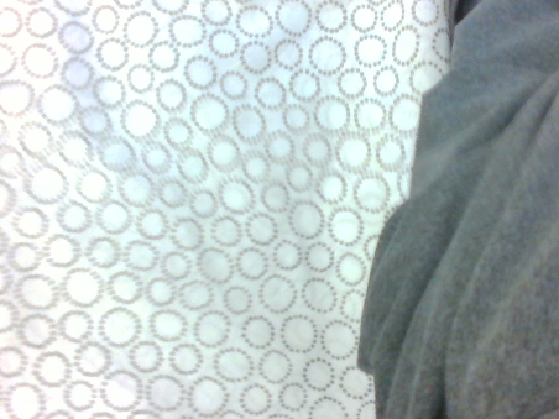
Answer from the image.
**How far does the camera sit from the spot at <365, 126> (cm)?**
About 33.1 cm

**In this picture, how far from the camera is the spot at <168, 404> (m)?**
About 0.333 m

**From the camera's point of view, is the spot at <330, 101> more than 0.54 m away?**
Nope

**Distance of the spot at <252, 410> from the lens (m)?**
About 0.332 m

